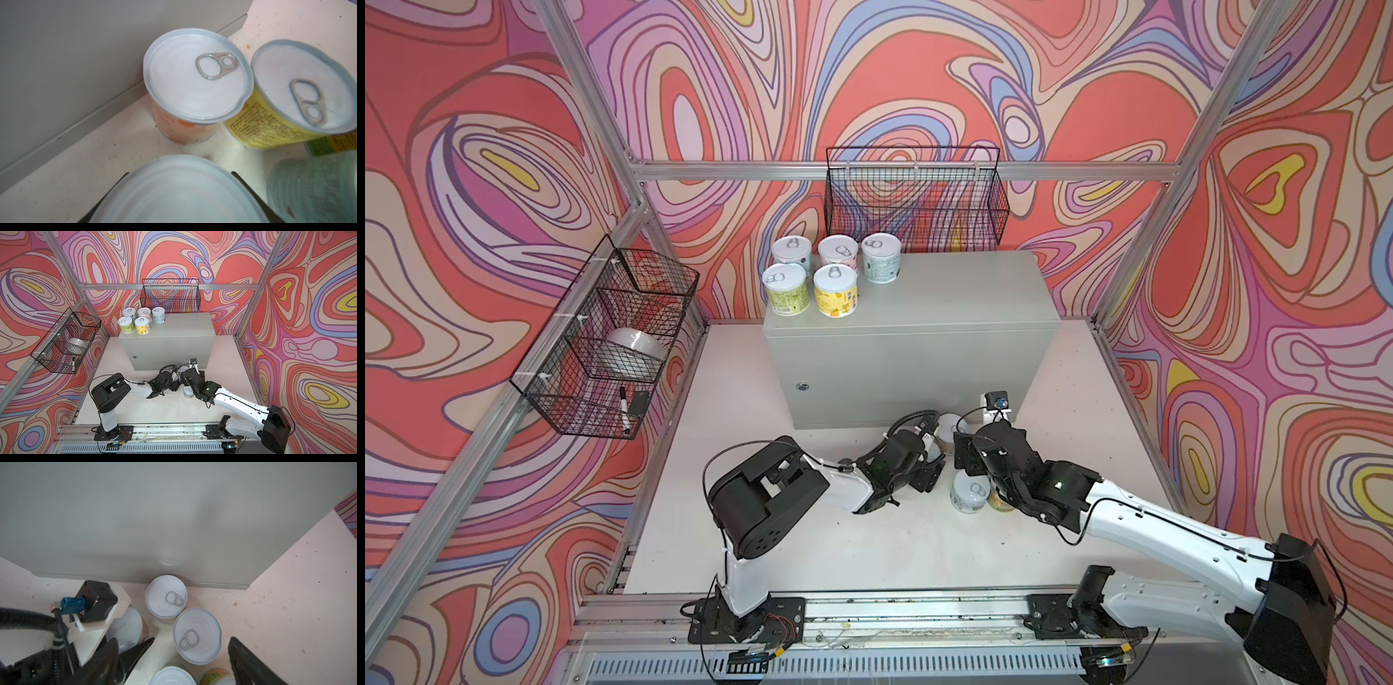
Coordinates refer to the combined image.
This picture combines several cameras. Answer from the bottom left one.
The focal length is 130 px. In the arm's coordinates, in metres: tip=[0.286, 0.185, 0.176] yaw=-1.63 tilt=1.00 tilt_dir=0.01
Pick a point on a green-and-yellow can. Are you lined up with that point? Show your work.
Green-and-yellow can: pixel (216, 676)
Where the gripper would land if it went straight down: (177, 647)
Gap right in the picture ~ 0.053 m
Gap up in the picture ~ -0.033 m
Picture right, in the arm's axes = (cos(yaw), sin(yaw)) = (cos(-1.63), sin(-1.63)) = (-0.059, -0.998)
Picture up, in the arm's axes = (-sin(yaw), cos(yaw)) = (0.998, -0.059)
Move = gap right * picture right + gap up * picture up = 0.053 * (-0.059, -0.998) + (-0.033) * (0.998, -0.059) = (-0.036, -0.051) m
Goal = tip + move = (0.286, 0.185) + (-0.036, -0.051) = (0.250, 0.134) m
Distance to move = sqrt((-0.036)**2 + (-0.051)**2) = 0.062 m
Lined up (within 0.02 m)? 0.062 >= 0.02, so no
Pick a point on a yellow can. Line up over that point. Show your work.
Yellow can: pixel (197, 635)
Where the gripper would land if it went straight down: (177, 647)
Gap right in the picture ~ 0.031 m
Gap up in the picture ~ 0.015 m
Picture right, in the arm's axes = (cos(yaw), sin(yaw)) = (cos(-1.63), sin(-1.63)) = (-0.059, -0.998)
Picture up, in the arm's axes = (-sin(yaw), cos(yaw)) = (0.998, -0.059)
Move = gap right * picture right + gap up * picture up = 0.031 * (-0.059, -0.998) + 0.015 * (0.998, -0.059) = (0.013, -0.032) m
Goal = tip + move = (0.286, 0.185) + (0.013, -0.032) = (0.299, 0.153) m
Distance to move = sqrt(0.013**2 + (-0.032)**2) = 0.035 m
Lined up already (within 0.02 m)? 0.035 >= 0.02, so no
